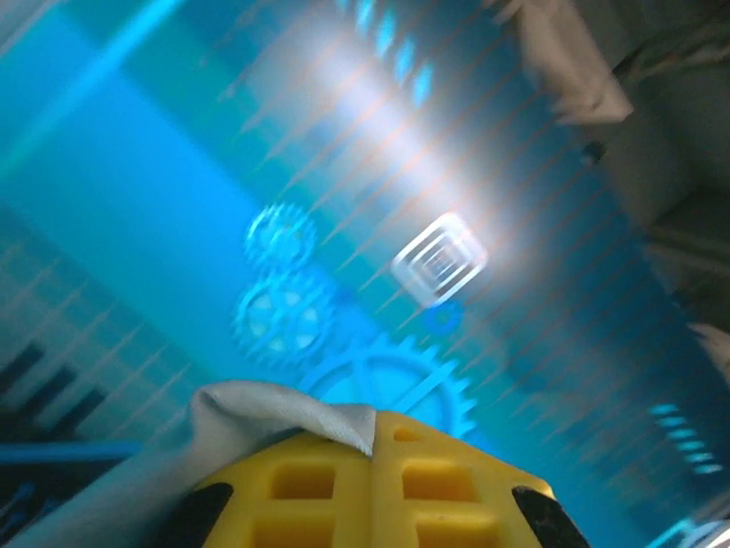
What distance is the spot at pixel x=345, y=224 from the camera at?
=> I'd say 52.3 centimeters.
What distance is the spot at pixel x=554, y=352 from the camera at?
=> I'd say 61.6 centimeters.
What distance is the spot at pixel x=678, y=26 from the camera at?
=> I'd say 200.0 centimeters.
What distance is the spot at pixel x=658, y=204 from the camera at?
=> I'd say 296.8 centimeters.
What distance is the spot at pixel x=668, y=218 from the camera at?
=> I'd say 299.3 centimeters.
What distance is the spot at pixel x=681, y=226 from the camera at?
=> I'd say 287.6 centimeters.
